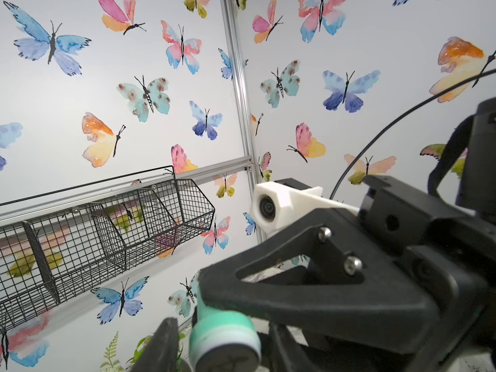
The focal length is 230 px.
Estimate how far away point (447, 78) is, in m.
0.48
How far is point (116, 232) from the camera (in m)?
0.54
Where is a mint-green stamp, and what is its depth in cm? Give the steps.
Position in the image: (223, 345)
Edges: (190, 333), (260, 344)
Span in the image = sqrt((260 - 190)^2 + (344 - 333)^2) = 71 px
True span ≈ 2.4 cm
Distance from the camera = focal length * true span / span in the image = 230 * 2.4 / 71 = 7.8 cm
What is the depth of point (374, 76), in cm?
56.6
